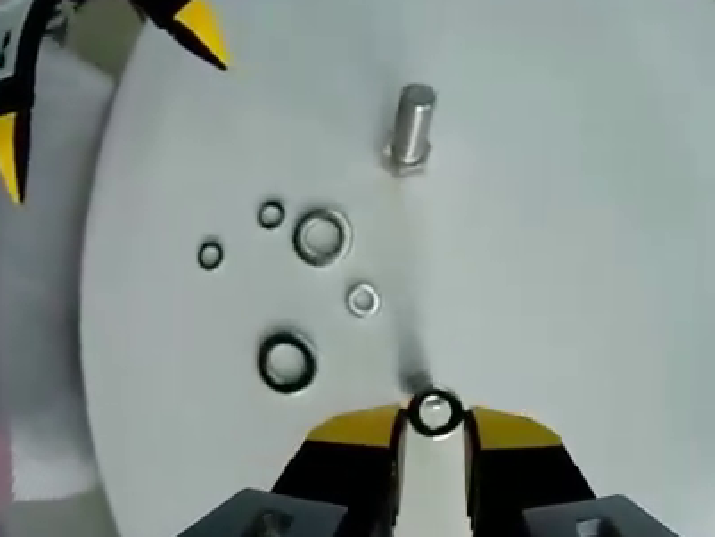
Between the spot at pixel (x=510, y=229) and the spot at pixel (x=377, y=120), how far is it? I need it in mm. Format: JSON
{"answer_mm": 117}
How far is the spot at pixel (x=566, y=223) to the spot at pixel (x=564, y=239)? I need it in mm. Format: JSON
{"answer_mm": 12}
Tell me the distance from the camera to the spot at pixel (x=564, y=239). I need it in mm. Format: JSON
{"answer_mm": 224}
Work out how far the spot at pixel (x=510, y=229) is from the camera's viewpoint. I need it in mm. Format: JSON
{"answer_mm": 227}
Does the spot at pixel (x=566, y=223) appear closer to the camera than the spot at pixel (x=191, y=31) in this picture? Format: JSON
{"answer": false}
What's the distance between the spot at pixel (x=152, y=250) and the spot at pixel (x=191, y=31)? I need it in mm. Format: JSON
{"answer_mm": 139}
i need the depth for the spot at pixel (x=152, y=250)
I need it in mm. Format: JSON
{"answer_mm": 229}
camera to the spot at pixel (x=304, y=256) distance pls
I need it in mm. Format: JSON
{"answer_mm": 224}
